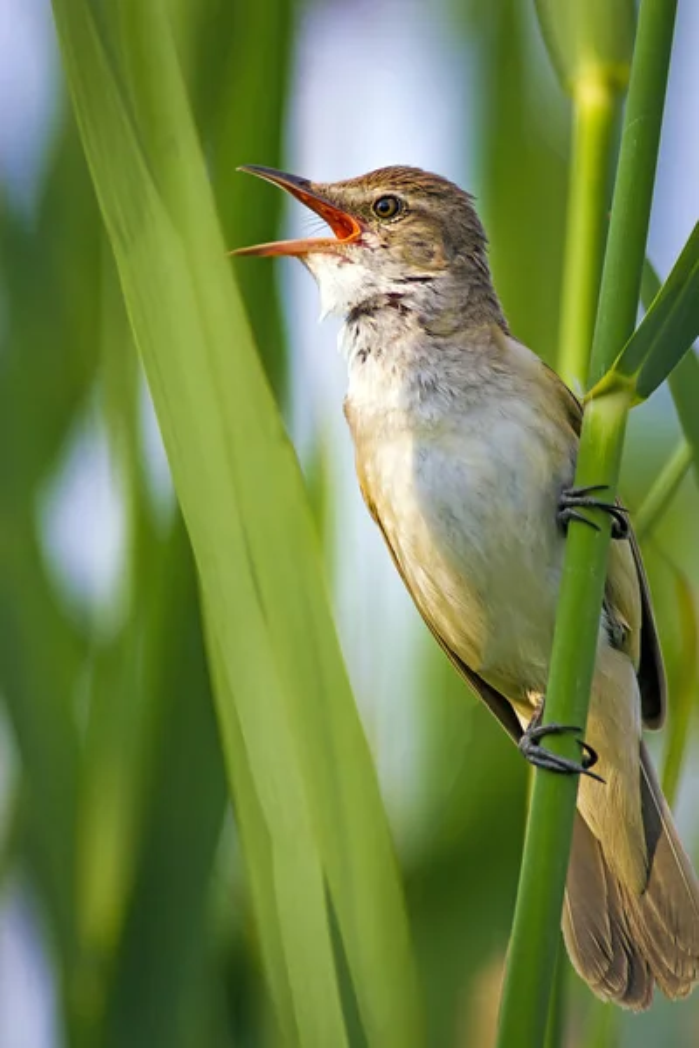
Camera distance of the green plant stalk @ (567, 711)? about 16.4 inches
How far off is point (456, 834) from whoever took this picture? about 21.2 inches
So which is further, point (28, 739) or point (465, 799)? point (465, 799)
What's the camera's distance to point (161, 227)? about 17.5 inches
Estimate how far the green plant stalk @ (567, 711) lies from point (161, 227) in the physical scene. about 5.0 inches
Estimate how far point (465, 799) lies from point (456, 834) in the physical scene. about 0.4 inches
